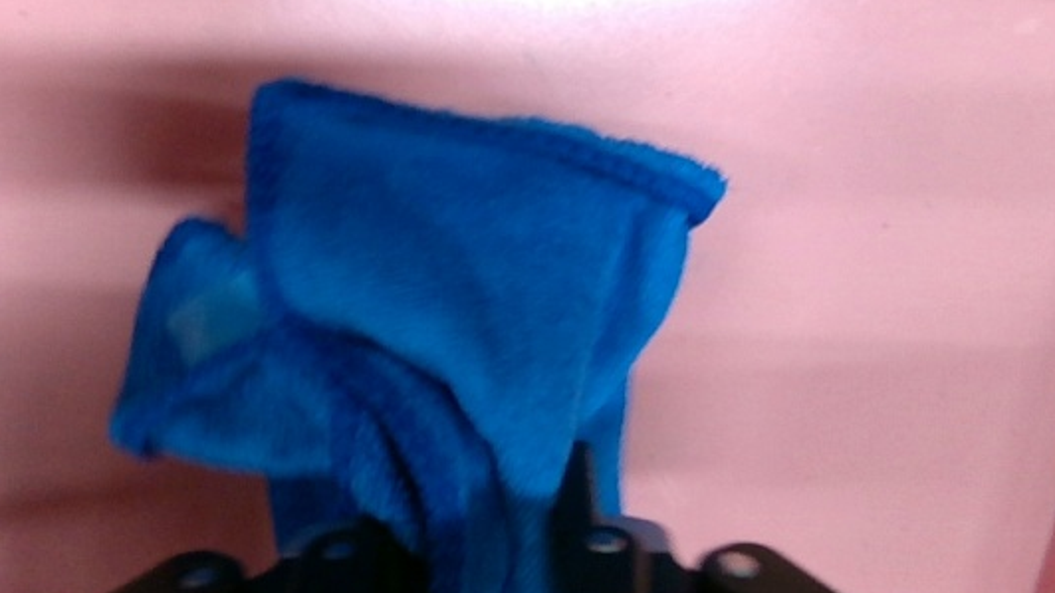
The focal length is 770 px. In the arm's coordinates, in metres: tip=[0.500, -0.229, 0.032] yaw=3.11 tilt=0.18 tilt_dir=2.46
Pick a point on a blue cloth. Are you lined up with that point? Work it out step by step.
Blue cloth: pixel (441, 324)
Spot straight below the gripper: (491, 484)
Error right in the picture ≈ -0.009 m
Error up in the picture ≈ 0.045 m
Picture right, in the arm's axes = (cos(yaw), sin(yaw)) = (cos(3.11), sin(3.11)) = (-1.000, 0.032)
Picture up, in the arm's axes = (-sin(yaw), cos(yaw)) = (-0.032, -1.000)
Move = error right × picture right + error up × picture up = -0.009 × (-1.000, 0.032) + 0.045 × (-0.032, -1.000) = (0.008, -0.045) m
New position = tip + move = (0.500, -0.229) + (0.008, -0.045) = (0.508, -0.274) m
Distance to move = √(0.008² + (-0.045)²) = 0.046 m
Lined up (within 0.02 m)? 0.046 ≥ 0.02, so no
